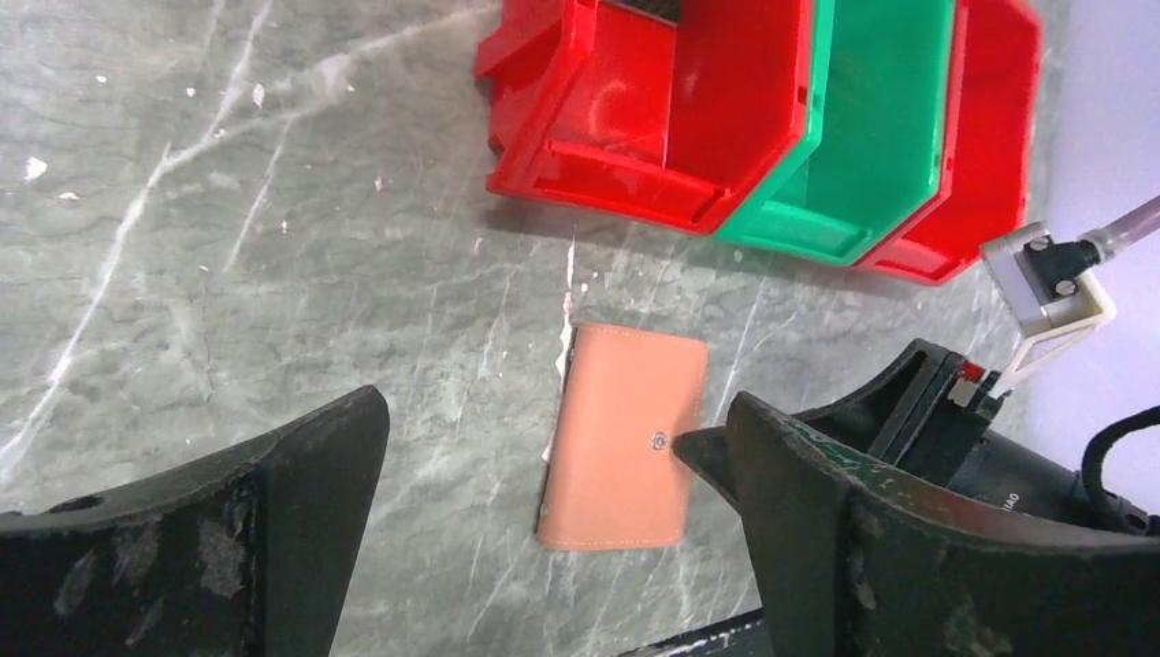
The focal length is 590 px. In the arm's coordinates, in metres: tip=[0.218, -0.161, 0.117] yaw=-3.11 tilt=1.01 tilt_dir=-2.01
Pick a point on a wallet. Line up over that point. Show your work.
Wallet: at (614, 505)
Where the gripper would land: (402, 365)
Offset right in the image ≈ 0.095 m
Offset up in the image ≈ -0.070 m
Image right, in the arm's axes = (cos(yaw), sin(yaw)) = (cos(-3.11), sin(-3.11)) = (-1.000, -0.032)
Image up, in the arm's axes = (-sin(yaw), cos(yaw)) = (0.032, -1.000)
Move = offset right × image right + offset up × image up = 0.095 × (-1.000, -0.032) + (-0.070) × (0.032, -1.000) = (-0.097, 0.067) m
Target = tip + move = (0.218, -0.161) + (-0.097, 0.067) = (0.121, -0.094) m
Length of the move = √((-0.097)² + 0.067²) = 0.118 m
Lined up before the move (within 0.02 m)? 0.118 ≥ 0.02, so no
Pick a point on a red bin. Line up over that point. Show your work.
Red bin: at (650, 108)
Where the gripper would land: (402, 365)
Offset right in the image ≈ 0.125 m
Offset up in the image ≈ 0.126 m
Image right, in the arm's axes = (cos(yaw), sin(yaw)) = (cos(-3.11), sin(-3.11)) = (-1.000, -0.032)
Image up, in the arm's axes = (-sin(yaw), cos(yaw)) = (0.032, -1.000)
Move = offset right × image right + offset up × image up = 0.125 × (-1.000, -0.032) + 0.126 × (0.032, -1.000) = (-0.121, -0.130) m
Target = tip + move = (0.218, -0.161) + (-0.121, -0.130) = (0.097, -0.291) m
Length of the move = √((-0.121)² + (-0.130)²) = 0.178 m
Lined up before the move (within 0.02 m)? 0.178 ≥ 0.02, so no
